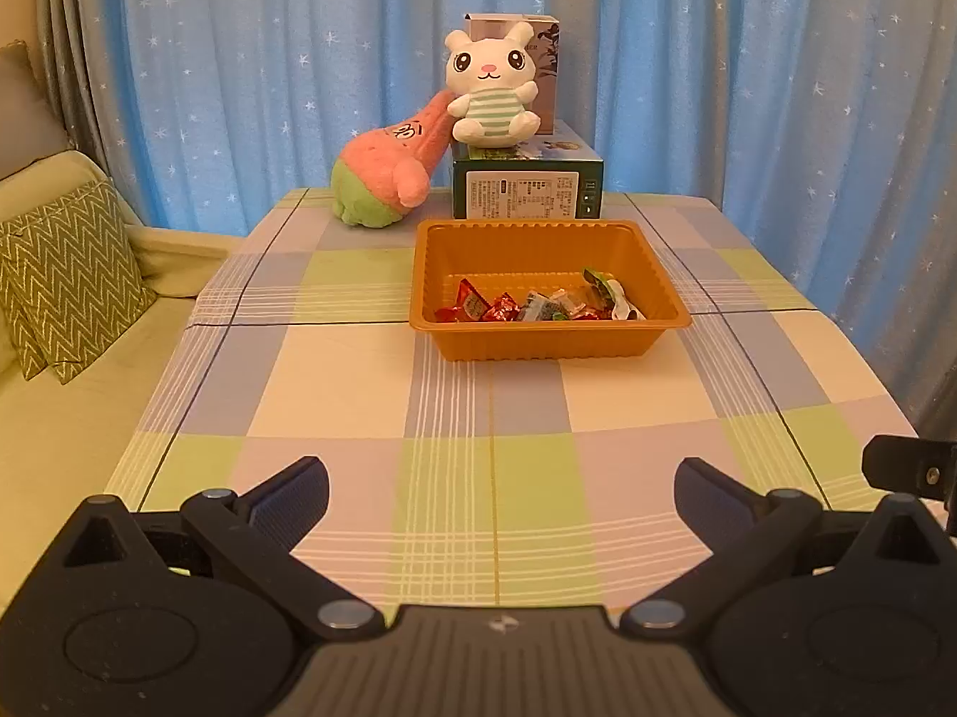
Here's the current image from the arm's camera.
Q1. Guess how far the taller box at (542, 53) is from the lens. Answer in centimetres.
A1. 72

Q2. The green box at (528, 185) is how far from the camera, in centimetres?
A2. 70

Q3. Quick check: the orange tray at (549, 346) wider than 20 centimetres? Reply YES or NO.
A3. YES

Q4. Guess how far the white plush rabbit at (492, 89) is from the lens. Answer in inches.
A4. 26

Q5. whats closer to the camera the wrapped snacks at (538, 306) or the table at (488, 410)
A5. table

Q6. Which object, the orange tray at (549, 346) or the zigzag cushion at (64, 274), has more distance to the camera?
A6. zigzag cushion

